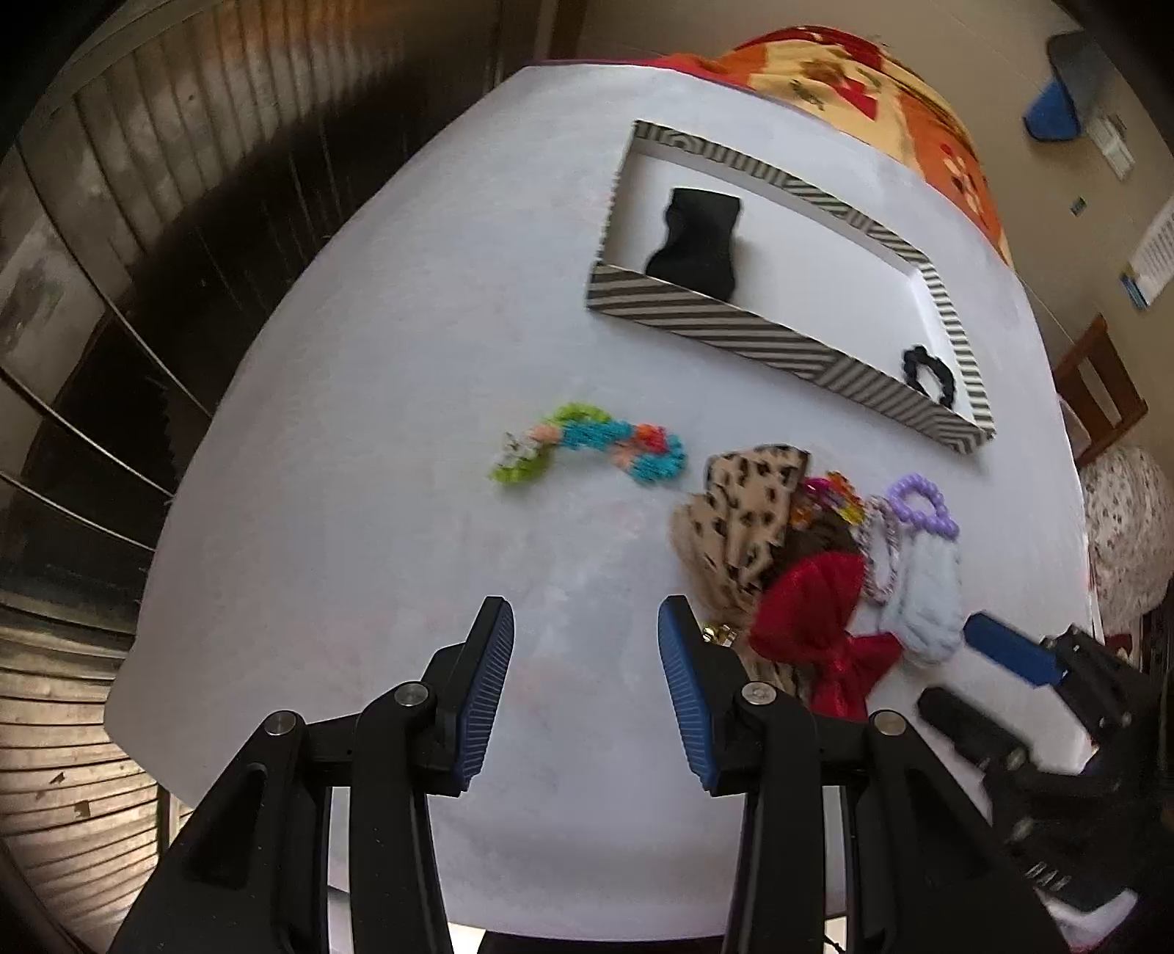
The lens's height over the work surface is 19.0 cm.
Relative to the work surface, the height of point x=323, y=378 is 0.0 cm.
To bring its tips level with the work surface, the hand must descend 5.7 cm.
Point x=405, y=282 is 0.0 cm above the work surface.
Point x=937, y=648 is 3.4 cm above the work surface.
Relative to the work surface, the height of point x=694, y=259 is 2.8 cm.
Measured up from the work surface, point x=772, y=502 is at 4.3 cm.
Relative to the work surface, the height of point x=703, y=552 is 2.4 cm.
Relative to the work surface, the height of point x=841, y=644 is 3.3 cm.
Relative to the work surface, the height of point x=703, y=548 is 2.5 cm.
